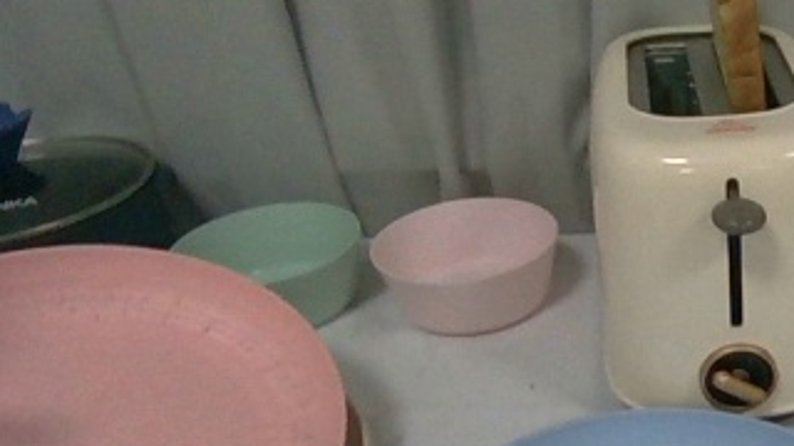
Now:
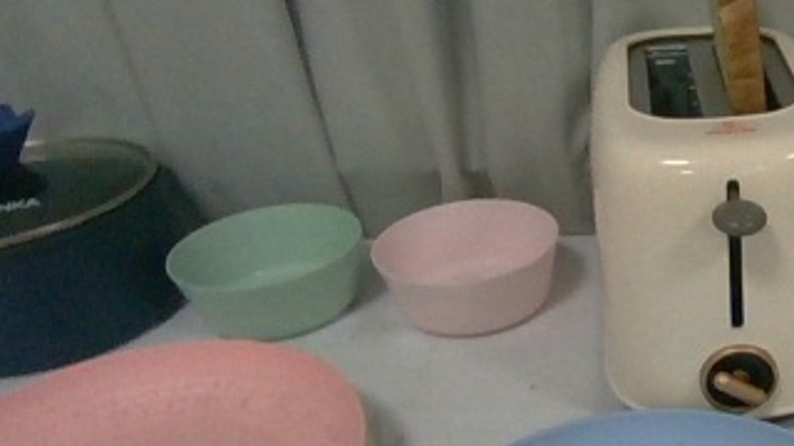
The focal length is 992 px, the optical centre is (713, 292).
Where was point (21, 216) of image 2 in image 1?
[18, 215]
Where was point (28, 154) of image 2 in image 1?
[26, 153]
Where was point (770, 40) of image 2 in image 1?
[769, 38]
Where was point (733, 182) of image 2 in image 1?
[732, 180]
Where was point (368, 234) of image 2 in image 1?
[367, 232]
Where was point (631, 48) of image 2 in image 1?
[630, 46]
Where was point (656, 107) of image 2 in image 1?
[655, 105]
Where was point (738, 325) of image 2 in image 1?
[737, 324]
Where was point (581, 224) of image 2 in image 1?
[580, 222]
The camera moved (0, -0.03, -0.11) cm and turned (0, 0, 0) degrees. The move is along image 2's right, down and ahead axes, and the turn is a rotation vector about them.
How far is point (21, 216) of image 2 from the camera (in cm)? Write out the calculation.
Match in image 1: (18, 215)
Lens distortion: too large to triangulate
Estimated depth: about 57.1 cm
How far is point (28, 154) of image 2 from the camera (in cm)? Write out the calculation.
Match in image 1: (26, 153)
Lens distortion: too large to triangulate
Estimated depth: about 64.9 cm
